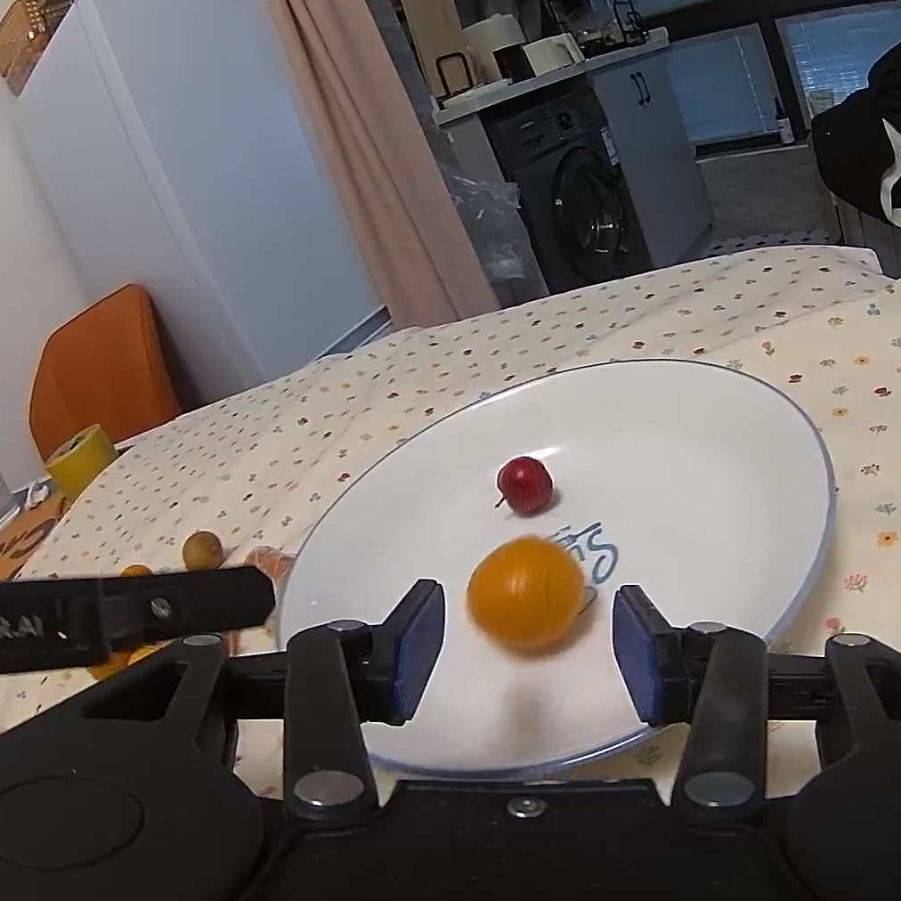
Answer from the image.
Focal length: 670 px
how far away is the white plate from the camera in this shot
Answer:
253 mm
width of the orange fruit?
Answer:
36 mm
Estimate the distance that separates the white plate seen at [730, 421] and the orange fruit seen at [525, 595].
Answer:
113 mm
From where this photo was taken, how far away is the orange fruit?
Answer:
195 mm
